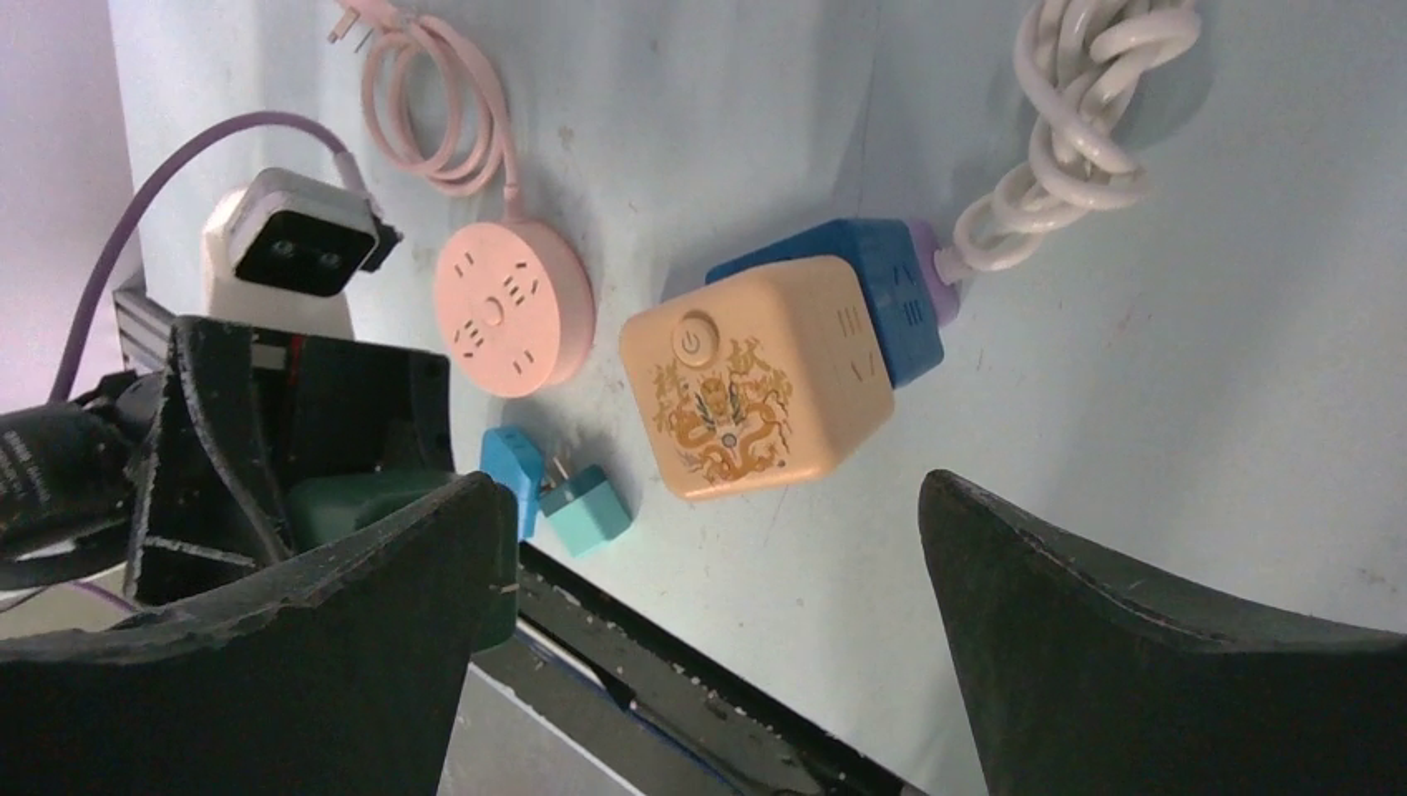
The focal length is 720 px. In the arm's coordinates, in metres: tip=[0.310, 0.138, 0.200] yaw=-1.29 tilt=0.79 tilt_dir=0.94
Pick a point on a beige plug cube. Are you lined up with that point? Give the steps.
Beige plug cube: pixel (754, 364)
Spot straight below the gripper: (789, 431)
Error right in the picture ~ -0.010 m
Error up in the picture ~ 0.015 m
Picture right, in the arm's axes = (cos(yaw), sin(yaw)) = (cos(-1.29), sin(-1.29)) = (0.277, -0.961)
Picture up, in the arm's axes = (-sin(yaw), cos(yaw)) = (0.961, 0.277)
Move = error right * picture right + error up * picture up = -0.010 * (0.277, -0.961) + 0.015 * (0.961, 0.277) = (0.012, 0.014) m
Target = tip + move = (0.310, 0.138) + (0.012, 0.014) = (0.322, 0.152) m
Length of the move = sqrt(0.012**2 + 0.014**2) = 0.018 m
Lined up (within 0.02 m)? 0.018 < 0.02, so yes
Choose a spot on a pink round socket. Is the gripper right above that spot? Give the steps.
Pink round socket: pixel (515, 305)
Spot straight below the gripper: (789, 431)
Error right in the picture ~ -0.226 m
Error up in the picture ~ -0.001 m
Picture right, in the arm's axes = (cos(yaw), sin(yaw)) = (cos(-1.29), sin(-1.29)) = (0.277, -0.961)
Picture up, in the arm's axes = (-sin(yaw), cos(yaw)) = (0.961, 0.277)
Move = error right * picture right + error up * picture up = -0.226 * (0.277, -0.961) + (-0.001) * (0.961, 0.277) = (-0.064, 0.217) m
Target = tip + move = (0.310, 0.138) + (-0.064, 0.217) = (0.246, 0.355) m
Length of the move = sqrt((-0.064)**2 + 0.217**2) = 0.226 m
Lined up (within 0.02 m)? 0.226 >= 0.02, so no
